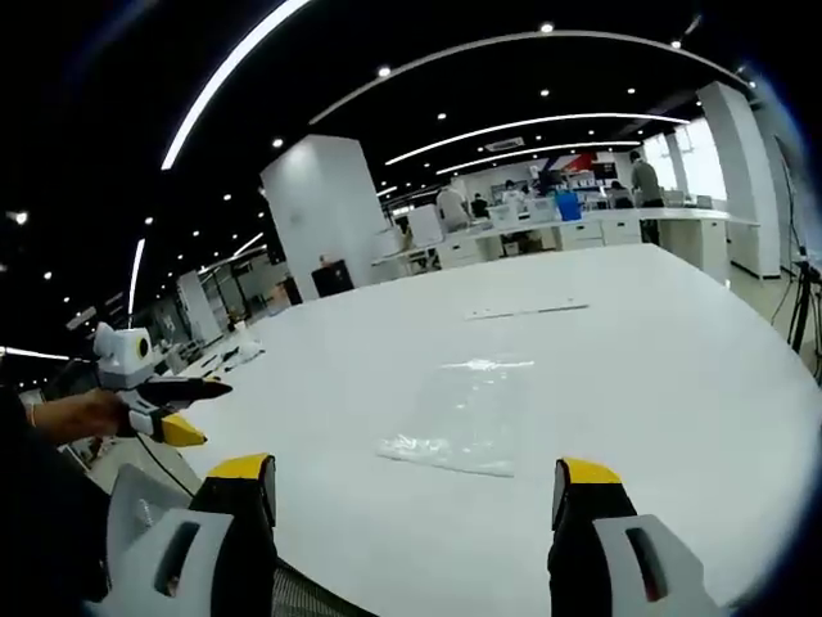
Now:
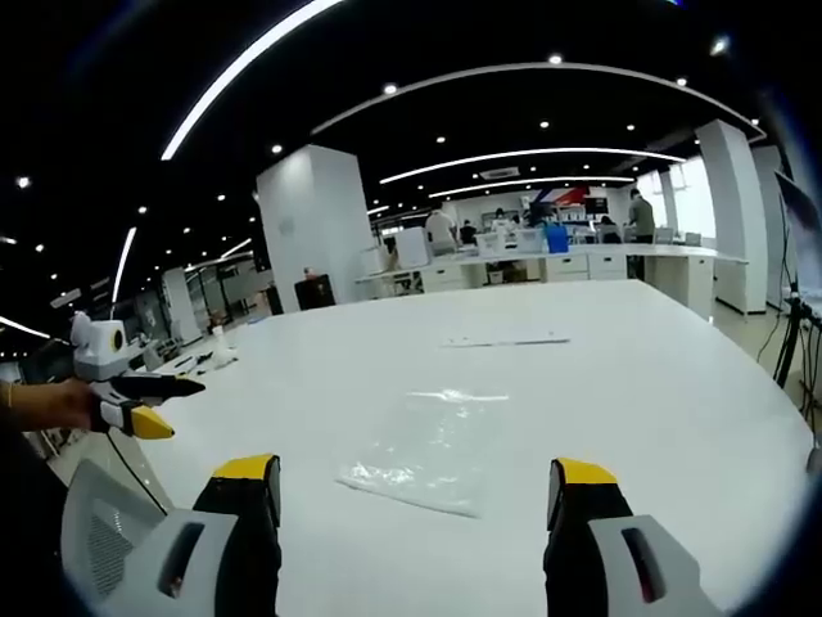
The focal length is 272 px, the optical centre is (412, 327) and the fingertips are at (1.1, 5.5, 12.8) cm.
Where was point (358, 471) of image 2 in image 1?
[398, 442]
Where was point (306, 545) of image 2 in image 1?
[343, 518]
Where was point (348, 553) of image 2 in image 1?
[392, 522]
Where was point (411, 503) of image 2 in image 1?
[448, 468]
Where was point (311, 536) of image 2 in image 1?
[349, 509]
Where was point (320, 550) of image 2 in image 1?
[358, 522]
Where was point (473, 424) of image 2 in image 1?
[501, 392]
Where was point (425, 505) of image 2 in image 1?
[462, 469]
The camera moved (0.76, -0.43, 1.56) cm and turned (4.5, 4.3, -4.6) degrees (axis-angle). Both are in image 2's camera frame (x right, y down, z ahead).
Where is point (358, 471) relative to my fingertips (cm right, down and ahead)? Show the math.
Match in image 1: (398, 442)
Lens distortion: too large to triangulate
Depth by eye ≈ 29.1 cm
Right of the camera ≈ -6.5 cm
Down from the camera ≈ 17.4 cm
Offset = (right, down, depth) - fingertips = (-6.5, 17.4, 29.1) - (1.1, 5.5, 12.8) = (-7.6, 11.9, 16.3) cm
Between the fingers? no
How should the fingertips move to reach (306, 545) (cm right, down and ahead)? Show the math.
Match in image 1: (343, 518)
Lens distortion: too large to triangulate
Depth by eye ≈ 18.6 cm
Right of the camera ≈ -10.4 cm
Down from the camera ≈ 21.4 cm
Offset = (right, down, depth) - fingertips = (-10.4, 21.4, 18.6) - (1.1, 5.5, 12.8) = (-11.5, 15.9, 5.8) cm
Between the fingers? no
